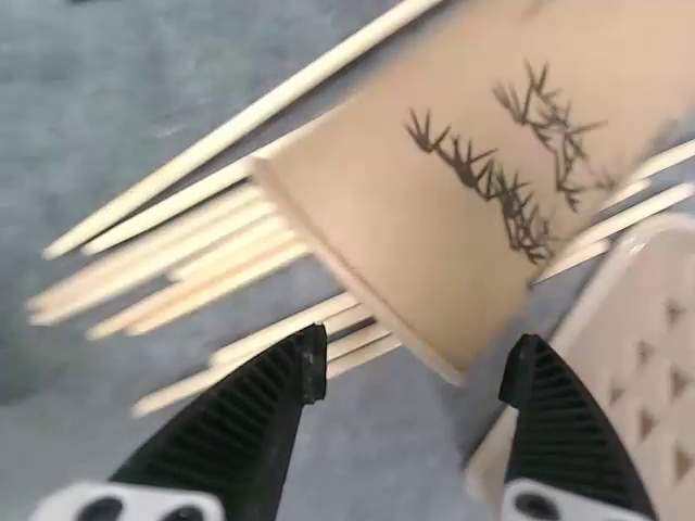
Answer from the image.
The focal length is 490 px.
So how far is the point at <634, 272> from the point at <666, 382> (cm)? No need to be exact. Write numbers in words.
Four centimetres
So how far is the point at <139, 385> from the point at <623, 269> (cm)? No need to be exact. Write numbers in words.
Eighteen centimetres
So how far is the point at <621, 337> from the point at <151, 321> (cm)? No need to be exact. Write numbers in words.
Sixteen centimetres
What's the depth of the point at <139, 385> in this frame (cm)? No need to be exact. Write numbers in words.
Eighteen centimetres
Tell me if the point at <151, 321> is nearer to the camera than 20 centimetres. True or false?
True
